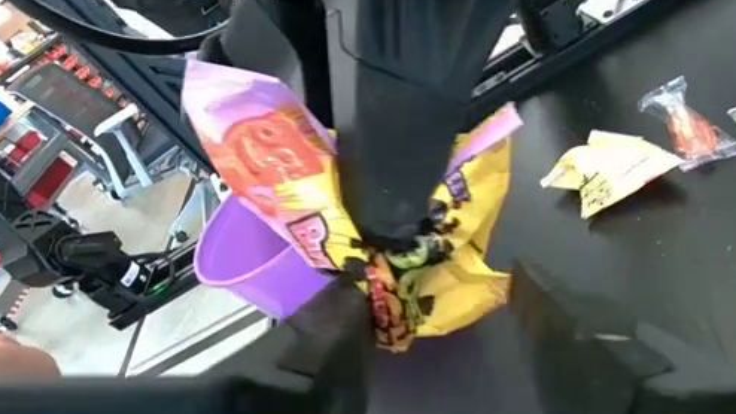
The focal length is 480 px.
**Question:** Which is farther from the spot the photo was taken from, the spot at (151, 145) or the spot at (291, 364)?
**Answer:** the spot at (151, 145)

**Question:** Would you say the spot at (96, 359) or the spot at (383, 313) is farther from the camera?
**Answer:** the spot at (96, 359)

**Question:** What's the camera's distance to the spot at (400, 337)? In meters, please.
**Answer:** 0.099 meters

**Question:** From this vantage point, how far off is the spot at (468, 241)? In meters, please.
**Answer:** 0.100 meters

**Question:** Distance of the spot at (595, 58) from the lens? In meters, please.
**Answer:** 0.456 meters

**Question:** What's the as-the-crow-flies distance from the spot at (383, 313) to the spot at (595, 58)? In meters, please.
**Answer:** 0.453 meters

